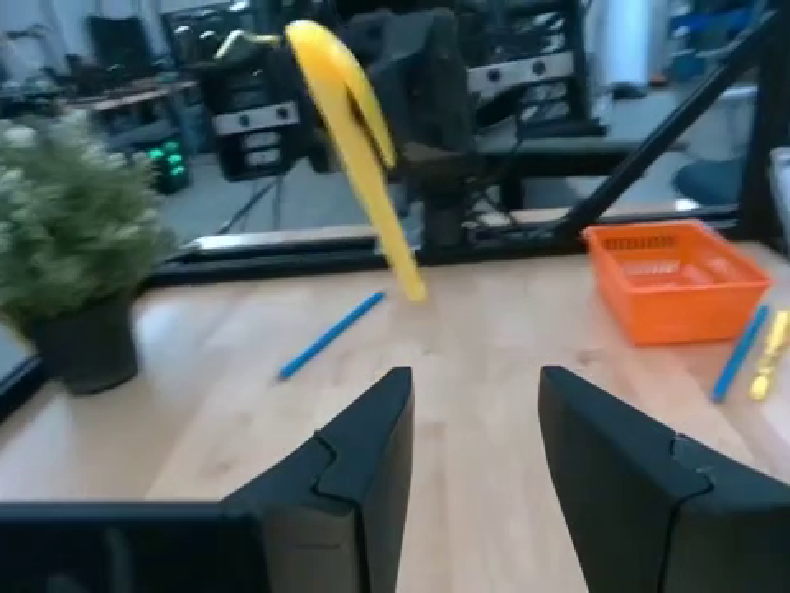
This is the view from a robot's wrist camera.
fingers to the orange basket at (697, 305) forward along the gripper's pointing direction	293 mm
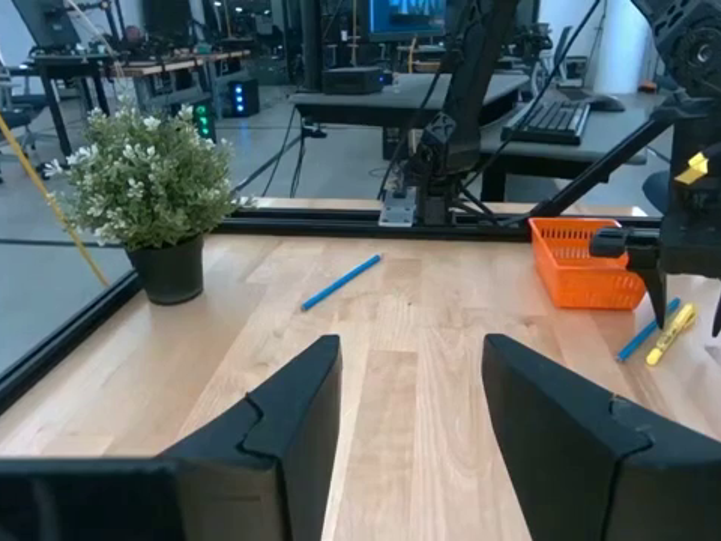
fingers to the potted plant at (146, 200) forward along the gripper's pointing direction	367 mm
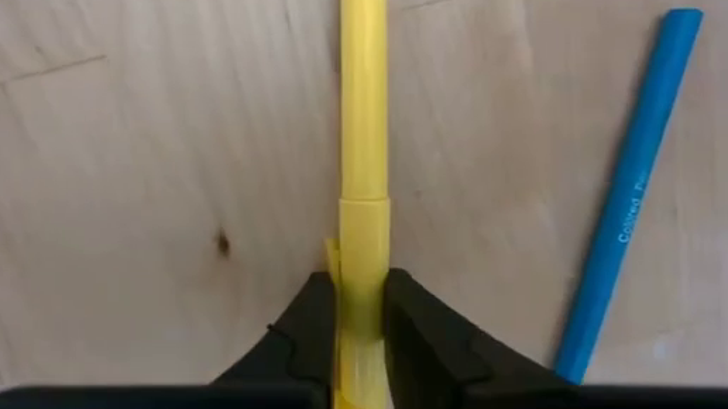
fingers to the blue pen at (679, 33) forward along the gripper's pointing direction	8 mm
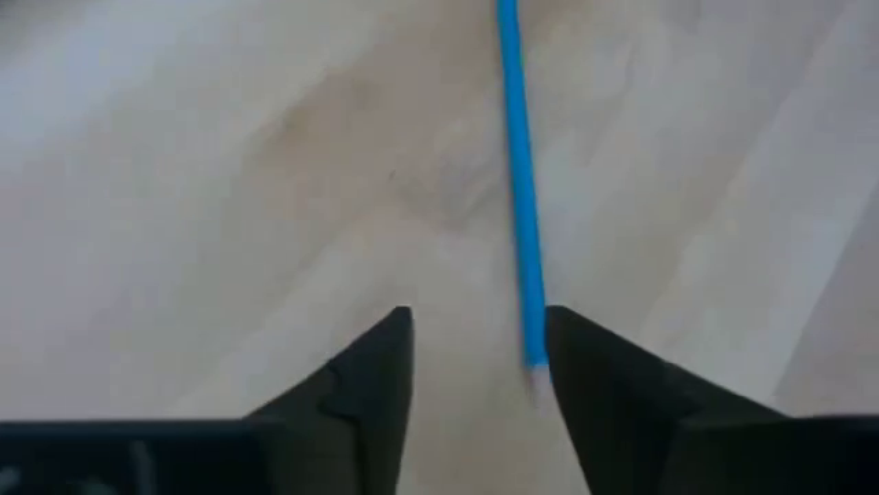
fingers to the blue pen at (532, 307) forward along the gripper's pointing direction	36 mm
